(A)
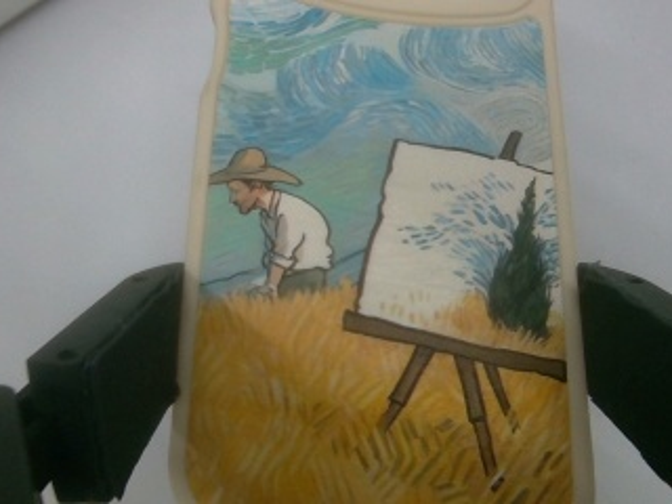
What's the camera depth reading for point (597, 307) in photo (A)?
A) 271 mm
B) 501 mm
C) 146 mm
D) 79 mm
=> D
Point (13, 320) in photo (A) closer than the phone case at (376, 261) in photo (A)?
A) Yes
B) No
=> B
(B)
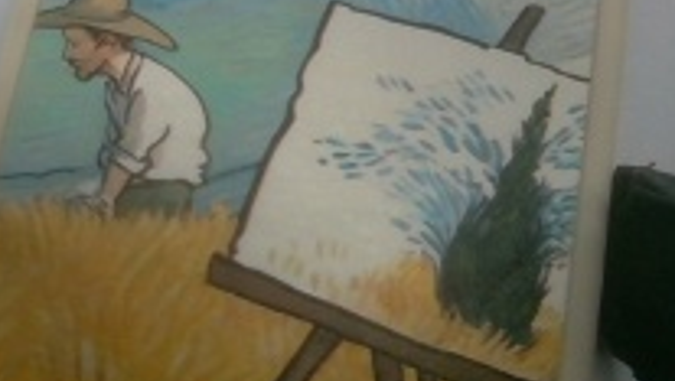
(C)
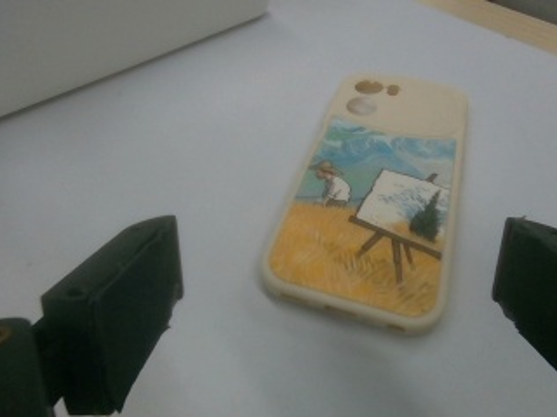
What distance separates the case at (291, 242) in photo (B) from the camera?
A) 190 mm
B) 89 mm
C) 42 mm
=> B
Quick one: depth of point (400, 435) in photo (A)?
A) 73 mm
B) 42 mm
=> A
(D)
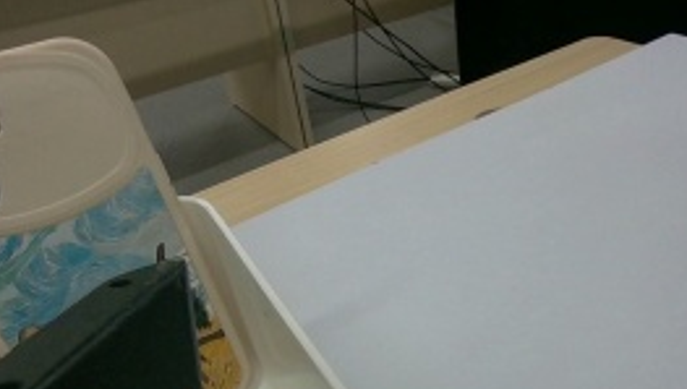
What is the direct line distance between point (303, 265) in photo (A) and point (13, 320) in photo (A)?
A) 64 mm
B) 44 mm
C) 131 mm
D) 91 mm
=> C
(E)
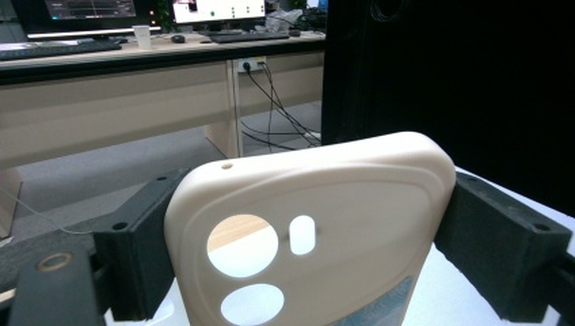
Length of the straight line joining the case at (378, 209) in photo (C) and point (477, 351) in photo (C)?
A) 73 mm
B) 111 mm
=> A
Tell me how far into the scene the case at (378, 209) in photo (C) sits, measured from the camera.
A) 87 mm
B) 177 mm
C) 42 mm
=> B
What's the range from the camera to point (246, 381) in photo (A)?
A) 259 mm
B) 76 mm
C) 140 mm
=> B
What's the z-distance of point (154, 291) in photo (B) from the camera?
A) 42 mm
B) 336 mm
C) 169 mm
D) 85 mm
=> D
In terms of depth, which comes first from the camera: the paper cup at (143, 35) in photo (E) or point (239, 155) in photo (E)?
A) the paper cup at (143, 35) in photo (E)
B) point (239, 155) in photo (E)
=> A
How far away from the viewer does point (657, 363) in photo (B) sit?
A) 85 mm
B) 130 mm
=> A
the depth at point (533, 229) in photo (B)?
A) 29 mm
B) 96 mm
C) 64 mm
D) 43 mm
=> B
